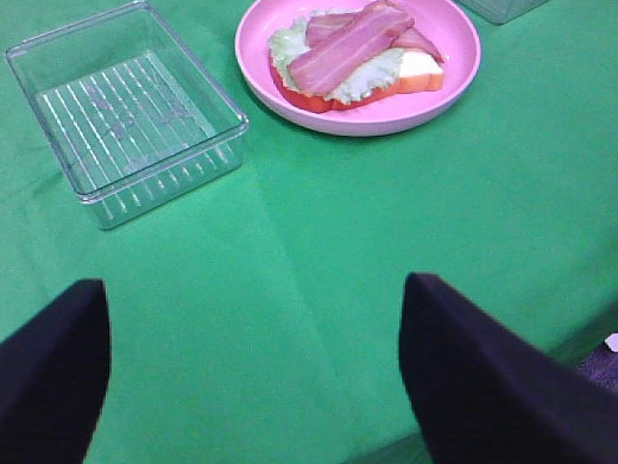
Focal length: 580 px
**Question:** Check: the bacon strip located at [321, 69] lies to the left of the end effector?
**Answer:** No.

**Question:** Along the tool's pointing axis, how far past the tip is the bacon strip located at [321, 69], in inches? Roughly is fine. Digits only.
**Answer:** 15

